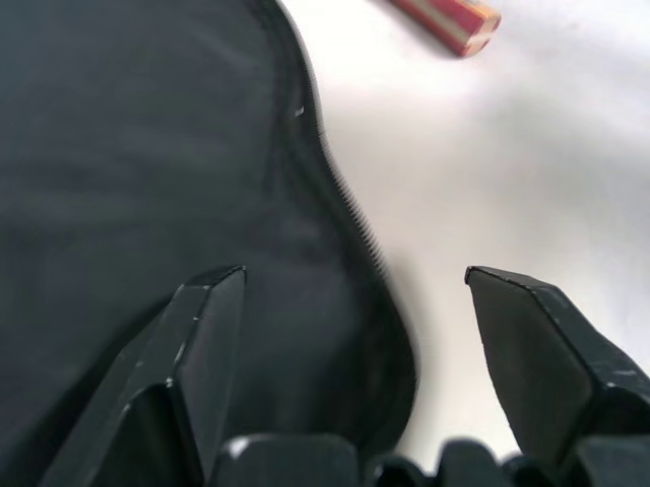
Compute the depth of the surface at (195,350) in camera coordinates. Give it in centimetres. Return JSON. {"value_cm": 6.6}
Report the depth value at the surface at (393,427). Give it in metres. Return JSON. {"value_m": 0.106}
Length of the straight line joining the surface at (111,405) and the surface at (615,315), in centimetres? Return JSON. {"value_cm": 15.8}
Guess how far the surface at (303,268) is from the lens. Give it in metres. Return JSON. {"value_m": 0.121}
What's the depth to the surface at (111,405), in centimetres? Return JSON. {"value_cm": 5.6}
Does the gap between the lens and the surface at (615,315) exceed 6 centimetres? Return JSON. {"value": true}
